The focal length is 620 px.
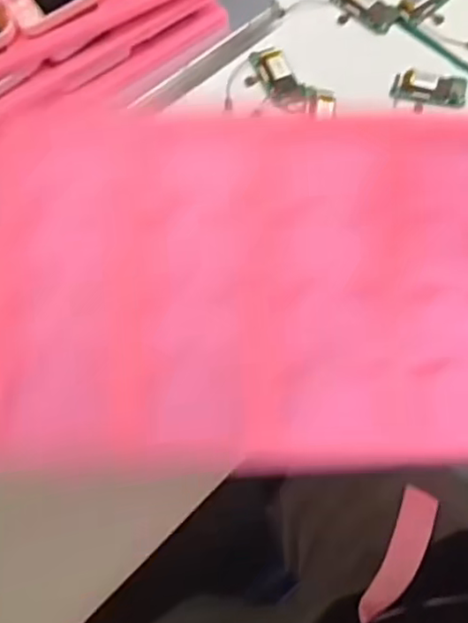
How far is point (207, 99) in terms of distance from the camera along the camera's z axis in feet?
2.011

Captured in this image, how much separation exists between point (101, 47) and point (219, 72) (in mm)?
128

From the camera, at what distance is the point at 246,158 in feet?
1.399

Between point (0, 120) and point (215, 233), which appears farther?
point (0, 120)

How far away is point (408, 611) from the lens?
54.2 cm

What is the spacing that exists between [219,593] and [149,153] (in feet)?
1.661

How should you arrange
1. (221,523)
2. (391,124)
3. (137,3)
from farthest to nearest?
(221,523)
(137,3)
(391,124)

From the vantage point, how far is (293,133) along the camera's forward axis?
16.70 inches

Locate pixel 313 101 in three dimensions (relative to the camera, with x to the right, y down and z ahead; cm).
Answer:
(8.0, -21.1, 60.0)

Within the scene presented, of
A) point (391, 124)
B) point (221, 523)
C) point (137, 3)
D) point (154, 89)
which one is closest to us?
point (391, 124)

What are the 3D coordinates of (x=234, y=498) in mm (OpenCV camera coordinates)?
(2, 207, 711)

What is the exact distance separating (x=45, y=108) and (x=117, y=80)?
0.232 feet

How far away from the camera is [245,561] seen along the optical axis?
710 millimetres

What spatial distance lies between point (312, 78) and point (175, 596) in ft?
1.857

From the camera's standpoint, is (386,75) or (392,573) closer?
(392,573)

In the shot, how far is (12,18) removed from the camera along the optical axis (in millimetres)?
518

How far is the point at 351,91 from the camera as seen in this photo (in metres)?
0.608

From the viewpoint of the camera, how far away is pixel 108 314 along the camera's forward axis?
417 millimetres

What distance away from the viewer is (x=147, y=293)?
42.1 centimetres

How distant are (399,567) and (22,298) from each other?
394 mm

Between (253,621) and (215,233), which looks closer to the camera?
(215,233)

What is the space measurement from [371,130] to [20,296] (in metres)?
0.256

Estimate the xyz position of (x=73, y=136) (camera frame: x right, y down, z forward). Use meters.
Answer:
(-0.151, -0.167, 0.585)
